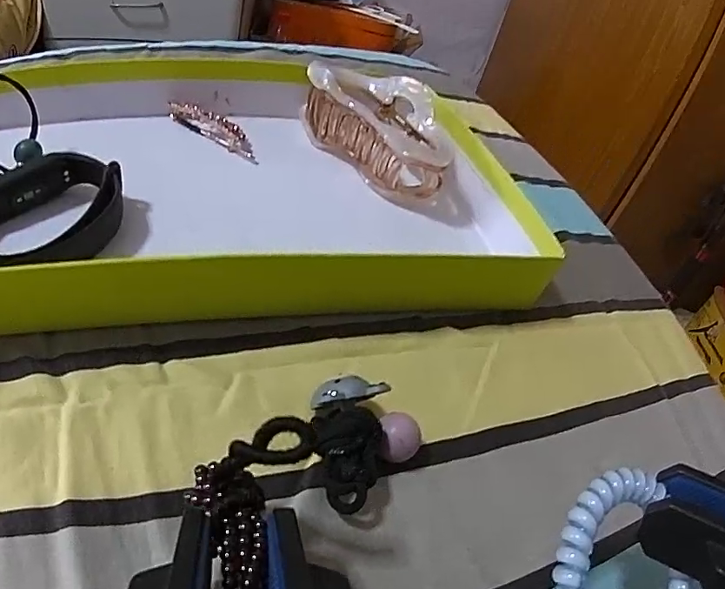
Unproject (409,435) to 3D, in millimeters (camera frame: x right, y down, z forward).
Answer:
(15, 42, 157)

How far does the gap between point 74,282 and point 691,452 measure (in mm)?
267

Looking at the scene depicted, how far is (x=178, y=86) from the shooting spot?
25.5 cm

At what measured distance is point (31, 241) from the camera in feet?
0.574

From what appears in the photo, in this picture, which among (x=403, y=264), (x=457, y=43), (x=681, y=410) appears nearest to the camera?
(x=403, y=264)

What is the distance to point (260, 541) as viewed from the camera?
0.361 feet

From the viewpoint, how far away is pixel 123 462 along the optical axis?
0.133 meters

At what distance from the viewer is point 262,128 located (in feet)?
0.898

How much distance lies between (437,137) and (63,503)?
0.720 ft

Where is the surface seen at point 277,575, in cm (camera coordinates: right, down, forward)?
(-1.4, 5.0, 8.6)

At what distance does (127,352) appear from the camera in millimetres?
158

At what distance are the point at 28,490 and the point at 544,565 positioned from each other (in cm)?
16.2

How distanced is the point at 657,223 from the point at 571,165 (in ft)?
0.639

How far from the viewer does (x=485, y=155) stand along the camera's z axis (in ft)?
0.855

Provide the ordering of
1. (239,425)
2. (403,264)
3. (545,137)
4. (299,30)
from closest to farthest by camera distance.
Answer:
1. (239,425)
2. (403,264)
3. (545,137)
4. (299,30)

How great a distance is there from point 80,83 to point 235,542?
0.235 m

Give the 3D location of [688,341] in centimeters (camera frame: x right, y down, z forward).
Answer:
(19.6, 1.7, 27.6)

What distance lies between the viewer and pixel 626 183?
2.407 ft

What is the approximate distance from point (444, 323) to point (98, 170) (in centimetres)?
14.9

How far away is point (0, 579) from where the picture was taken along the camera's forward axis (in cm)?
9.8

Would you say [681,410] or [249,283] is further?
[681,410]

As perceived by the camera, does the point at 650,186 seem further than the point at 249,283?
Yes
